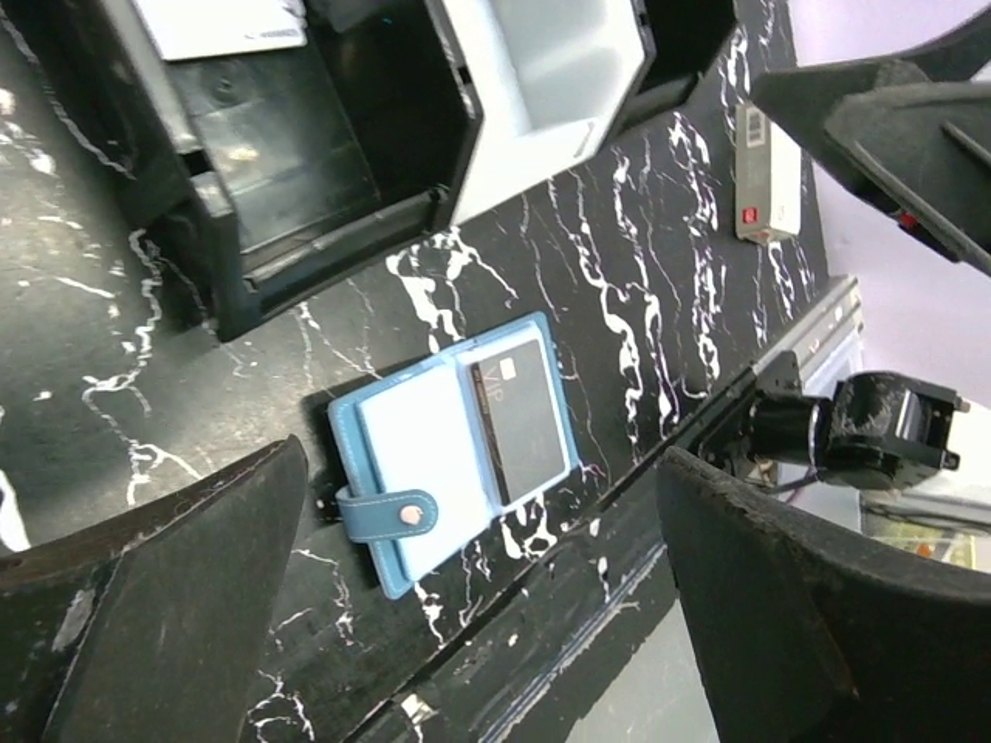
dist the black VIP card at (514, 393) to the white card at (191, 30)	23 cm
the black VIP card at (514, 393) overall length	8 cm
